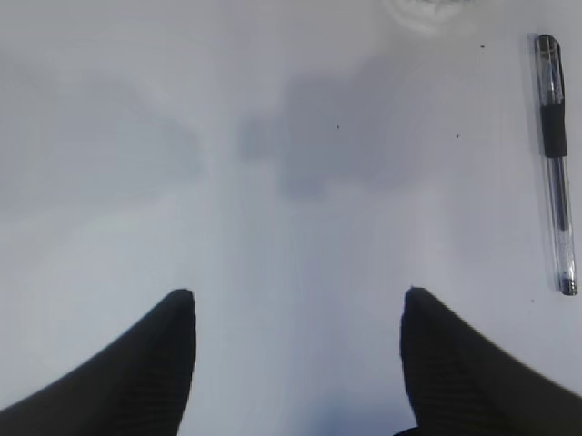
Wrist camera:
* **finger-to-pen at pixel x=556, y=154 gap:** 21 cm.
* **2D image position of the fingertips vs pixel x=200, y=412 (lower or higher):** Higher.
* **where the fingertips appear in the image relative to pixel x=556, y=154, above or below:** Below.
